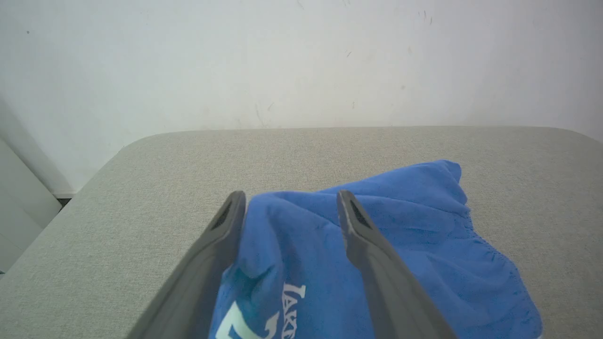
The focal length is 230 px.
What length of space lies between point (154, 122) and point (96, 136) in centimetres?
21.0

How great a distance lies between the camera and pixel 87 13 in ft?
1.603

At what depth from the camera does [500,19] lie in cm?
49.7

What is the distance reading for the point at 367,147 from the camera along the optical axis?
1.389ft

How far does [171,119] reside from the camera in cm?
66.2

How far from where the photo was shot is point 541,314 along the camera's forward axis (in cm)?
21.1

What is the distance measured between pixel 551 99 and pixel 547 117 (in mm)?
59

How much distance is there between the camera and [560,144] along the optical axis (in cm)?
44.3

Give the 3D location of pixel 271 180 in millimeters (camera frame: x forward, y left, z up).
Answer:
(352, 46, 1)

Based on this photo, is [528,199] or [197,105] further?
[197,105]

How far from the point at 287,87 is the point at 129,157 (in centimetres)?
39.7

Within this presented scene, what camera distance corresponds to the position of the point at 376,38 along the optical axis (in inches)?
20.84

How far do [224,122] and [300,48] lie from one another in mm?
292

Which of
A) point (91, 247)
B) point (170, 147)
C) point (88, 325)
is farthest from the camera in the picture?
point (170, 147)

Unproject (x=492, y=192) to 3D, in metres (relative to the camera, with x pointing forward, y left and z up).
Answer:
(0.320, -0.271, -0.016)

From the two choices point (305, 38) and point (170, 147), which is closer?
point (170, 147)

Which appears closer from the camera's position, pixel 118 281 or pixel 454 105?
pixel 118 281

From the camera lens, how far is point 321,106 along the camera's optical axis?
0.636 meters

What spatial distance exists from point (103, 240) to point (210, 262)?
32.2cm

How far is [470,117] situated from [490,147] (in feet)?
0.974

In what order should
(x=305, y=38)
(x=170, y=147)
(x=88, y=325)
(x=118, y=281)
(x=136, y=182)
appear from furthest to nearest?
1. (x=305, y=38)
2. (x=170, y=147)
3. (x=136, y=182)
4. (x=118, y=281)
5. (x=88, y=325)

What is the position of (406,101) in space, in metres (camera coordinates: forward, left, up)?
(0.627, -0.287, 0.218)

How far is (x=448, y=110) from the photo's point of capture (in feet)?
2.104
